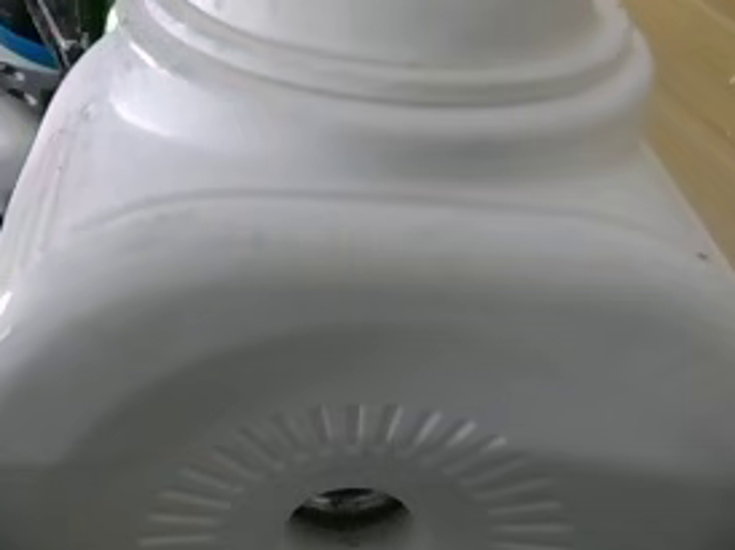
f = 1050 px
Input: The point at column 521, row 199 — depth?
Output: Depth: 7 centimeters.
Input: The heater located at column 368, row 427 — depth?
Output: Depth: 7 centimeters.
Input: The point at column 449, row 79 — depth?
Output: Depth: 6 centimeters.
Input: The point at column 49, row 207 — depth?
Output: Depth: 7 centimeters.
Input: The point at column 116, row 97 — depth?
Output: Depth: 7 centimeters.
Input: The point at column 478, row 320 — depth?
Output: Depth: 6 centimeters.
